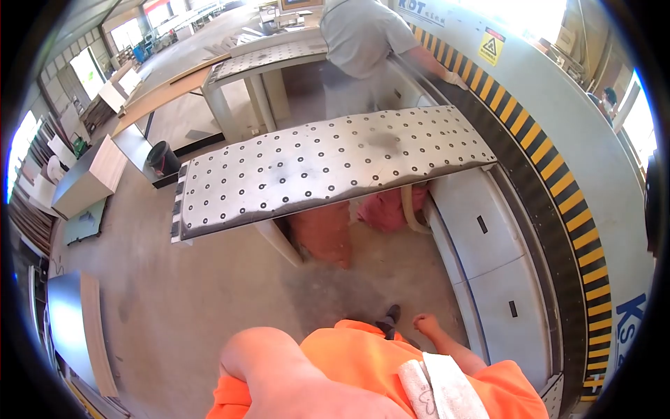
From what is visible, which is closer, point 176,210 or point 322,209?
point 176,210

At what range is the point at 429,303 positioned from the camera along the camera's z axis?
52.41 inches

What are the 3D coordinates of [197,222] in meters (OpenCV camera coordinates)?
(-0.506, 0.069, 0.661)

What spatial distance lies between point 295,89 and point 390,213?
1479 millimetres

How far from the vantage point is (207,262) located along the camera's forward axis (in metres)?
1.454

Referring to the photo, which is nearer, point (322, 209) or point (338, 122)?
point (338, 122)

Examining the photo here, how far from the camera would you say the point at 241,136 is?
223.9 cm

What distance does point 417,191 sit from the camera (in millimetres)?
1230

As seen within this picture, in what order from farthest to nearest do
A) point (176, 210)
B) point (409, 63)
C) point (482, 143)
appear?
point (409, 63), point (482, 143), point (176, 210)

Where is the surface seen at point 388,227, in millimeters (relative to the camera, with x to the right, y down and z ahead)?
(390, 179, 1564)

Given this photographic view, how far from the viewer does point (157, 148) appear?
6.021 ft

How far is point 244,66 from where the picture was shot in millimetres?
1258

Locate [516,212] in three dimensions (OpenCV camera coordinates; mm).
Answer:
(813, 41, 709)

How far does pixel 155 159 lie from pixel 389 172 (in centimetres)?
263.9

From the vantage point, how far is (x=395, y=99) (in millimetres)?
1478

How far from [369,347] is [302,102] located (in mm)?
1936

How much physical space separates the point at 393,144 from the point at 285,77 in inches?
67.75

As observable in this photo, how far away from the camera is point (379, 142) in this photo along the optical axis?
2.646 feet

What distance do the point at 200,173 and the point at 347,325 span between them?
2.631ft

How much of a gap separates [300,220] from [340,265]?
54.3 centimetres

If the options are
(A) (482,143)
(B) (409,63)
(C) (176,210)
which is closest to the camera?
(C) (176,210)

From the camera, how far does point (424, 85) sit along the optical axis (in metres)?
1.159

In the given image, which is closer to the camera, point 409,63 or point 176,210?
point 176,210
